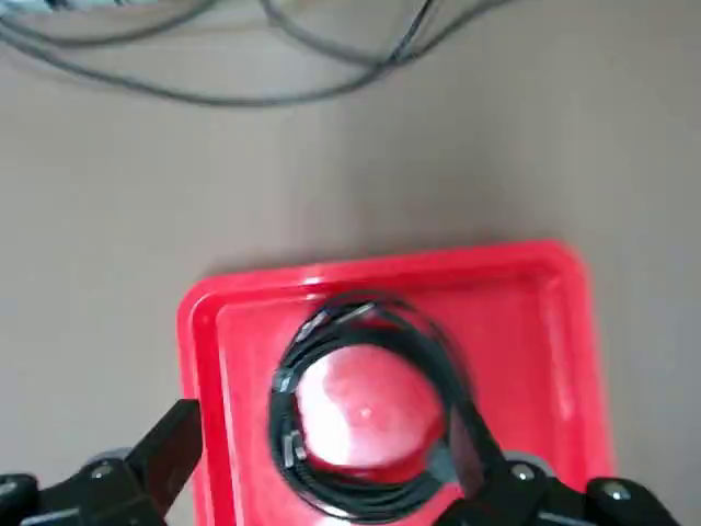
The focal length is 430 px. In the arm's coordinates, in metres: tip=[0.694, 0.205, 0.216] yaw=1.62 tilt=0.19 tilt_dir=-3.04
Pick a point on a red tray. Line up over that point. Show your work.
Red tray: pixel (509, 301)
Spot straight below the gripper: (348, 345)
Error right in the picture ≈ 0.138 m
Error up in the picture ≈ 0.035 m
Picture right, in the arm's axes = (cos(yaw), sin(yaw)) = (cos(1.62), sin(1.62)) = (-0.049, 0.999)
Picture up, in the arm's axes = (-sin(yaw), cos(yaw)) = (-0.999, -0.049)
Move = error right * picture right + error up * picture up = 0.138 * (-0.049, 0.999) + 0.035 * (-0.999, -0.049) = (-0.042, 0.136) m
Target = tip + move = (0.694, 0.205) + (-0.042, 0.136) = (0.652, 0.341) m
Distance to move = sqrt((-0.042)^2 + 0.136^2) = 0.142 m
Lined up already (within 0.02 m)? 0.142 >= 0.02, so no
